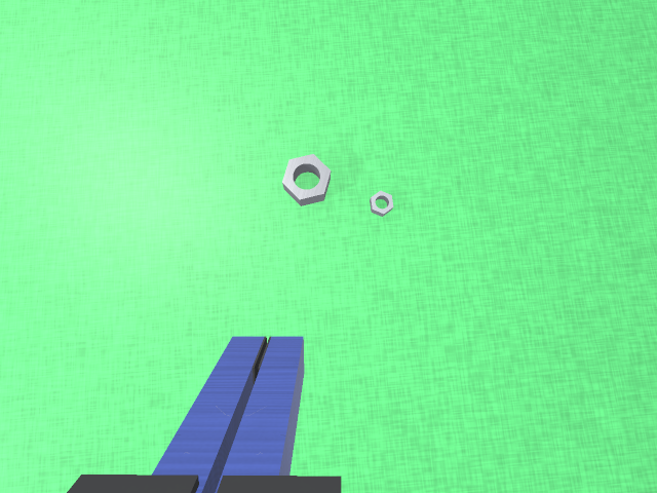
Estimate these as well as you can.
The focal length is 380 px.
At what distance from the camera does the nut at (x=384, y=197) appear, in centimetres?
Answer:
approximately 29 centimetres
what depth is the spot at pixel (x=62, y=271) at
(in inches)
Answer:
approximately 11 inches
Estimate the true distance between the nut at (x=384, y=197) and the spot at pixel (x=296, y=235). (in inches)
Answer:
approximately 3 inches
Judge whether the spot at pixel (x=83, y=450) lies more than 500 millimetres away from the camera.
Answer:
no
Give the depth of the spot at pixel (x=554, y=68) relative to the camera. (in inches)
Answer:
approximately 13 inches
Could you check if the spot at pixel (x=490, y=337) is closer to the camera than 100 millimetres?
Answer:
no
